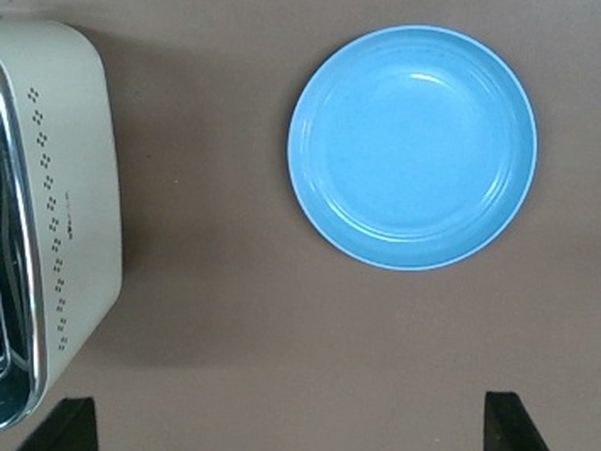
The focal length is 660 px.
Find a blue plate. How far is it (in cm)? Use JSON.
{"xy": [411, 154], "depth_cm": 53.7}
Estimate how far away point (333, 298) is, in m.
0.569
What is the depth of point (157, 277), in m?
0.560
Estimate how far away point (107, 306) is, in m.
0.512
